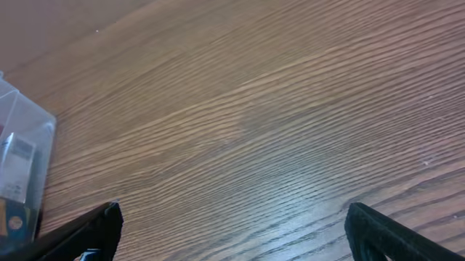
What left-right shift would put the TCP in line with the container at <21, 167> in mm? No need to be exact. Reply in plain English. Maybe 264 millimetres to the left.
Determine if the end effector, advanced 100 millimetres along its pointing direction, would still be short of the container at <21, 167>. Yes
